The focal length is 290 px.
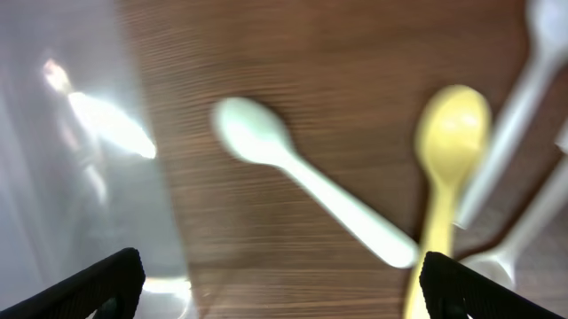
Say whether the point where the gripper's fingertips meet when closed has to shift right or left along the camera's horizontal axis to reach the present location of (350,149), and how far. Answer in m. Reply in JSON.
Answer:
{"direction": "right", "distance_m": 0.043}

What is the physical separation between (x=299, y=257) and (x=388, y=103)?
0.117 m

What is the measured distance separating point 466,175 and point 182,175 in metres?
0.183

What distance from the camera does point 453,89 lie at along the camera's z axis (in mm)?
166

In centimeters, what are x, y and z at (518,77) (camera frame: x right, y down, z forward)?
(13.3, -4.5, 16.0)

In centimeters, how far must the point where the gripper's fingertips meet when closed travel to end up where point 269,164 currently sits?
10.0

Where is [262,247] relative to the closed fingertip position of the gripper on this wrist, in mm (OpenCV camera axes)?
(-13, 28, 107)

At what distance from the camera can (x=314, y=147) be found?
0.184m

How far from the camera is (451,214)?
0.579 ft

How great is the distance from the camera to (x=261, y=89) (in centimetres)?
18.3

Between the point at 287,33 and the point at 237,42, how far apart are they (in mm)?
32

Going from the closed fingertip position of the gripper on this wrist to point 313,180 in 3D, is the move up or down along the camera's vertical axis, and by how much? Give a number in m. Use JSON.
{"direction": "up", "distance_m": 0.021}

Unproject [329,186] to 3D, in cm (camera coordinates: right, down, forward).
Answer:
(3.1, 1.8, 18.6)

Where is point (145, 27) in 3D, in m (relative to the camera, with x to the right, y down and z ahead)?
(-0.088, -0.085, 0.187)

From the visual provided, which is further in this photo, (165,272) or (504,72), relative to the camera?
(165,272)

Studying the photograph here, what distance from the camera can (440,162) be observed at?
170 mm

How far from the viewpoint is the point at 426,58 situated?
6.50 inches

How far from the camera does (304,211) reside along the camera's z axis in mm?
192

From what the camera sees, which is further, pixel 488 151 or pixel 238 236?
pixel 238 236

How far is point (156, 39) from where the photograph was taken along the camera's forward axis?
0.613 ft

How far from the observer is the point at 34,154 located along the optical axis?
0.213m

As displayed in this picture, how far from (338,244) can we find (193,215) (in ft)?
0.339

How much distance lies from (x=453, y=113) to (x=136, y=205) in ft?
0.717

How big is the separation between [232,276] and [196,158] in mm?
90
